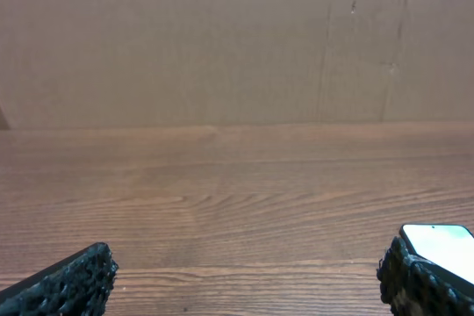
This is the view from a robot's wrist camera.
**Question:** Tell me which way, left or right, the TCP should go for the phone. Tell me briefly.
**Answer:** Should be right.

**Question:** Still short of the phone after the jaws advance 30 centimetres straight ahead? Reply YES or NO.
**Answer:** NO.

